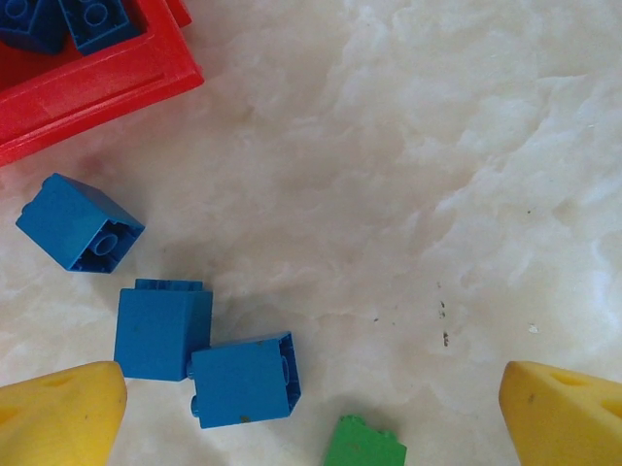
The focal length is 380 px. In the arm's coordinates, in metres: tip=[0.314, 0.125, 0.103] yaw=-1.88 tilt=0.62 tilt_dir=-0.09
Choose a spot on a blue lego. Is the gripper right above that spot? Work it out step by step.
Blue lego: pixel (247, 382)
Spot straight below the gripper: (342, 338)
Error right in the image: about -0.036 m
Error up in the image: about -0.015 m
Image right, in the arm's axes = (cos(yaw), sin(yaw)) = (cos(-1.88), sin(-1.88)) = (-0.304, -0.953)
Image up, in the arm's axes = (-sin(yaw), cos(yaw)) = (0.953, -0.304)
Move = error right * image right + error up * image up = -0.036 * (-0.304, -0.953) + (-0.015) * (0.953, -0.304) = (-0.003, 0.039) m
New position = tip + move = (0.314, 0.125) + (-0.003, 0.039) = (0.311, 0.164) m
Length of the move = sqrt((-0.003)^2 + 0.039^2) = 0.039 m
Lined up (within 0.02 m)? 0.039 >= 0.02, so no
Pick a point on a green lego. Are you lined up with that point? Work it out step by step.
Green lego: pixel (360, 446)
Spot straight below the gripper: (342, 338)
Error right in the image: about 0.009 m
Error up in the image: about -0.043 m
Image right, in the arm's axes = (cos(yaw), sin(yaw)) = (cos(-1.88), sin(-1.88)) = (-0.304, -0.953)
Image up, in the arm's axes = (-sin(yaw), cos(yaw)) = (0.953, -0.304)
Move = error right * image right + error up * image up = 0.009 * (-0.304, -0.953) + (-0.043) * (0.953, -0.304) = (-0.044, 0.004) m
New position = tip + move = (0.314, 0.125) + (-0.044, 0.004) = (0.270, 0.129) m
Length of the move = sqrt((-0.044)^2 + 0.004^2) = 0.044 m
Lined up (within 0.02 m)? 0.044 >= 0.02, so no
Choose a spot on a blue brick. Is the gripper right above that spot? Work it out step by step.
Blue brick: pixel (76, 223)
Spot straight below the gripper: (342, 338)
Error right in the image: about -0.120 m
Error up in the image: about 0.054 m
Image right, in the arm's axes = (cos(yaw), sin(yaw)) = (cos(-1.88), sin(-1.88)) = (-0.304, -0.953)
Image up, in the arm's axes = (-sin(yaw), cos(yaw)) = (0.953, -0.304)
Move = error right * image right + error up * image up = -0.120 * (-0.304, -0.953) + 0.054 * (0.953, -0.304) = (0.088, 0.098) m
New position = tip + move = (0.314, 0.125) + (0.088, 0.098) = (0.402, 0.223) m
Length of the move = sqrt(0.088^2 + 0.098^2) = 0.132 m
Lined up (within 0.02 m)? 0.132 >= 0.02, so no
